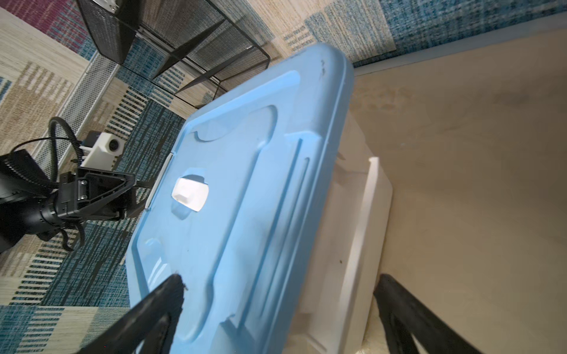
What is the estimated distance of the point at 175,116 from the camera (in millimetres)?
728

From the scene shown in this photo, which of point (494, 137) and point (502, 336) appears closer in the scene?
point (502, 336)

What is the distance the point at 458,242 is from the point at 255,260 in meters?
0.196

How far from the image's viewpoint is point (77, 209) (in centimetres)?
27.7

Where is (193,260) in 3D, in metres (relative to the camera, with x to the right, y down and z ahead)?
(-0.063, 0.059, 0.146)

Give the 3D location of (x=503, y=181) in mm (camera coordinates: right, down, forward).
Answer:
(199, 6, 178)

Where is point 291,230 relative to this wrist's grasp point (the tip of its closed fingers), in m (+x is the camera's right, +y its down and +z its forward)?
(0.006, -0.026, -0.001)

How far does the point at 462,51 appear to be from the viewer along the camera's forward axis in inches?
9.97

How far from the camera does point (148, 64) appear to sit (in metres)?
0.658

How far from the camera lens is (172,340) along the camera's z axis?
0.281 ft

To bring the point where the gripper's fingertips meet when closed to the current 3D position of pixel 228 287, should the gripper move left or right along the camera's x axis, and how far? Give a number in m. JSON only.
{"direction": "left", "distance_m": 0.027}

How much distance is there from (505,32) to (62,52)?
0.927 m

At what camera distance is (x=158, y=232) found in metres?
0.234

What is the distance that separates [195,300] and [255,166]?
0.087m

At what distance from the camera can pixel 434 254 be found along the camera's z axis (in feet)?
0.631

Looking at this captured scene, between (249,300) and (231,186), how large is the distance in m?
0.075

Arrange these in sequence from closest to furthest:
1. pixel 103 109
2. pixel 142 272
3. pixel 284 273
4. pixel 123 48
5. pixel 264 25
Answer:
pixel 284 273 → pixel 142 272 → pixel 264 25 → pixel 123 48 → pixel 103 109

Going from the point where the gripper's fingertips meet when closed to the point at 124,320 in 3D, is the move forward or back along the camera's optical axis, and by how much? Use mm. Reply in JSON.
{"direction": "back", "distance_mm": 28}

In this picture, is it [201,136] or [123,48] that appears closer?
[201,136]

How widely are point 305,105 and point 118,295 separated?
37.33 inches

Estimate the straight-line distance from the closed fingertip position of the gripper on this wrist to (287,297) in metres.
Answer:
0.008

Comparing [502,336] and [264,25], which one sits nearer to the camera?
[502,336]

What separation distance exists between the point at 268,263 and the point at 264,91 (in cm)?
13.5

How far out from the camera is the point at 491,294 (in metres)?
0.159

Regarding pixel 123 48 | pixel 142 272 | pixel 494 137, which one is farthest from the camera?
pixel 123 48

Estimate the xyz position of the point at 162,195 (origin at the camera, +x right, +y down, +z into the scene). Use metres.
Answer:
(-0.168, 0.027, 0.286)

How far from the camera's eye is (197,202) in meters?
0.180
